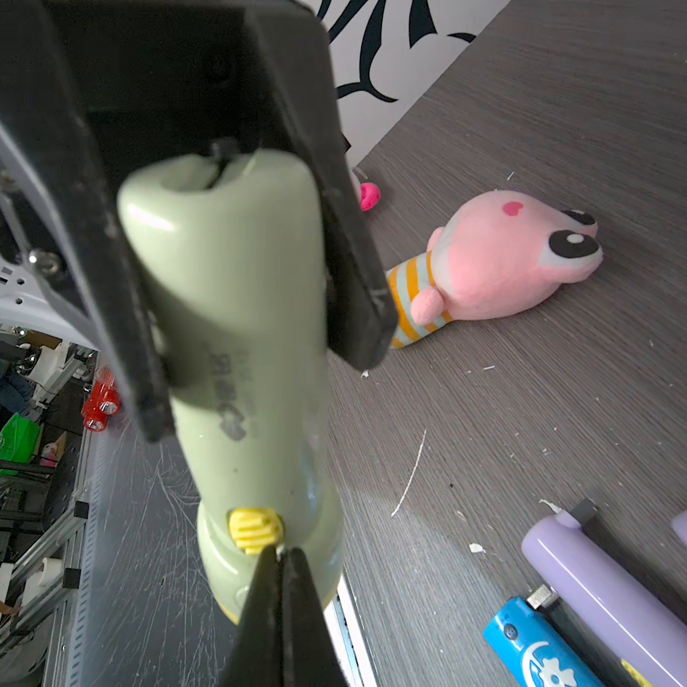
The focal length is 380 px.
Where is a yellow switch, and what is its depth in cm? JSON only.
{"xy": [255, 528], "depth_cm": 8.7}
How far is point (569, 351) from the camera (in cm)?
29.9
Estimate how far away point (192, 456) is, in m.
0.081
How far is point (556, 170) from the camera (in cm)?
37.0
